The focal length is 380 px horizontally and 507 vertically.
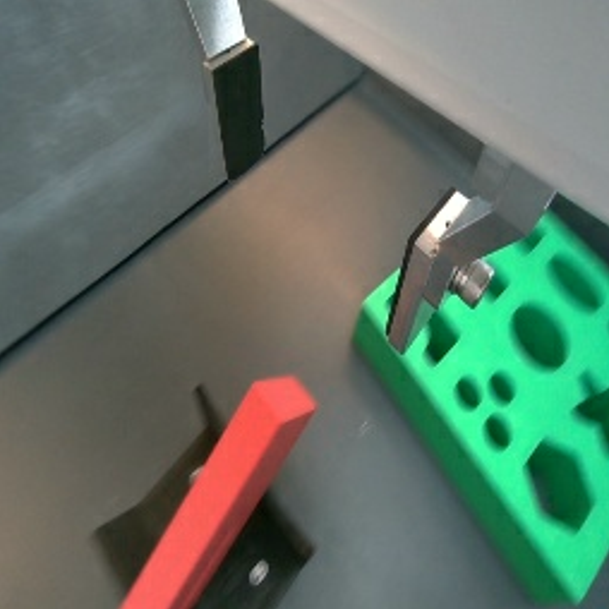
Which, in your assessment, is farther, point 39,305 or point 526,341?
point 526,341

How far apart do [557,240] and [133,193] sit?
453mm

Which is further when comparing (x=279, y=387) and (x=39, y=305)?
(x=39, y=305)

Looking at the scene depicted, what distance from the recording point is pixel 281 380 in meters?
0.242

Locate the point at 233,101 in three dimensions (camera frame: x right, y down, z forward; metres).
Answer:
(-0.027, -0.059, 0.144)

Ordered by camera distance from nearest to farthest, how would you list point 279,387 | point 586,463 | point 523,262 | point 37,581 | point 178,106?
point 279,387, point 37,581, point 586,463, point 523,262, point 178,106

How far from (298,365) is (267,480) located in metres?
0.131

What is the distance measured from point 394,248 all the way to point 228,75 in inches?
13.03

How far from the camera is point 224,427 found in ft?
0.945

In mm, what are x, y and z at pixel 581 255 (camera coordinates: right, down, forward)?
(292, -39, 396)

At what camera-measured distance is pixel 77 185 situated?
36.3 centimetres

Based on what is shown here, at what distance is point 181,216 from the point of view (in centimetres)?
42.4

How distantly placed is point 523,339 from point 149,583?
14.90 inches

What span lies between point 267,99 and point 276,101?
0.014 meters

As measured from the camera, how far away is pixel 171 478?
311 millimetres

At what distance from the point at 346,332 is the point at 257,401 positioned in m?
0.201

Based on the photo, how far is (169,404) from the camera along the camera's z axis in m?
0.343

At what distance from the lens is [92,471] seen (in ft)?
1.030

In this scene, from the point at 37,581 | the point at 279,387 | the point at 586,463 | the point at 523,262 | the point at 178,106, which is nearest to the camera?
the point at 279,387

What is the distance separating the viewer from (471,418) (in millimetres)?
312

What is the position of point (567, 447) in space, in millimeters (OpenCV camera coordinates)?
(217, 89, 310)

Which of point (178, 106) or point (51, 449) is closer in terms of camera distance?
point (51, 449)

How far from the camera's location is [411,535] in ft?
1.044
